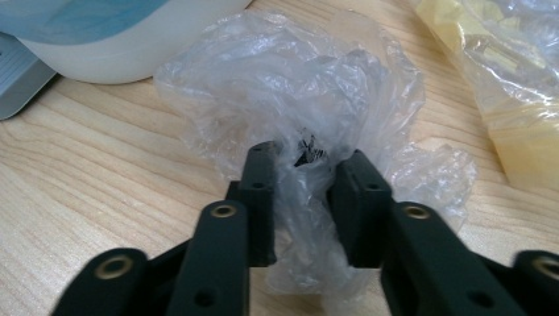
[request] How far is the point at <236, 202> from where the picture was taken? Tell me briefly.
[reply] The depth is 7.2 centimeters.
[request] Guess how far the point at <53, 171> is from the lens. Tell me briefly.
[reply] Its depth is about 11.9 centimeters.
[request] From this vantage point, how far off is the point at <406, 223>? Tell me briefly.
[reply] The camera is 6.5 centimeters from the point at <406, 223>.
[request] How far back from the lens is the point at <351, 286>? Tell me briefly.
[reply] Looks like 8.8 centimeters.
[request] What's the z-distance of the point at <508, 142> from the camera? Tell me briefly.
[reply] It's 11.7 centimeters away.
